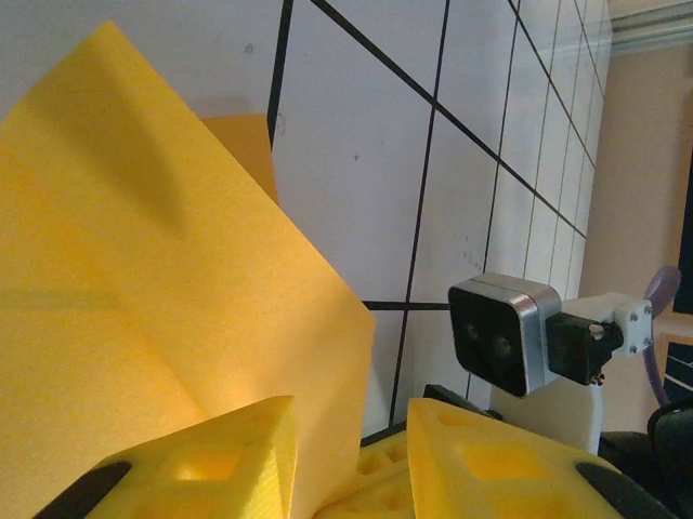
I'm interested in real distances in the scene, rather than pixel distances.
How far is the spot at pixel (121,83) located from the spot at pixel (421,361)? 0.186 m
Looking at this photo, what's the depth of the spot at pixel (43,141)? 0.084 m
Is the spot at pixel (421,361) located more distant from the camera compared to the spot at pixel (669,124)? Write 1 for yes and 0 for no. 0
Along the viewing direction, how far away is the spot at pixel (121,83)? 0.093 m
